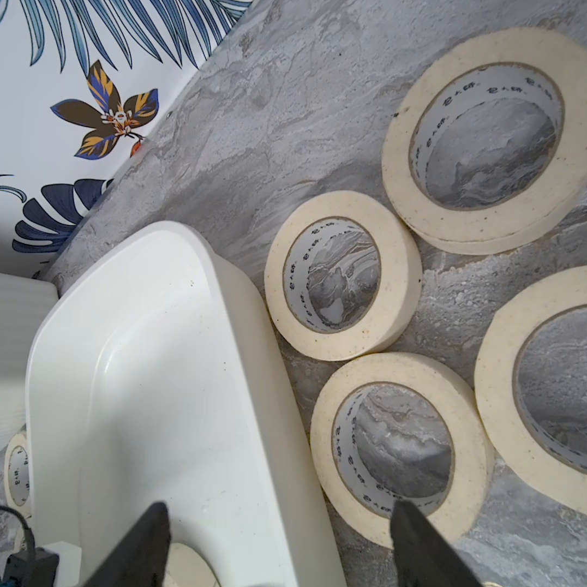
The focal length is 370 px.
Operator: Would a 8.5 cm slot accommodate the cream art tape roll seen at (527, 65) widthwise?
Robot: Nope.
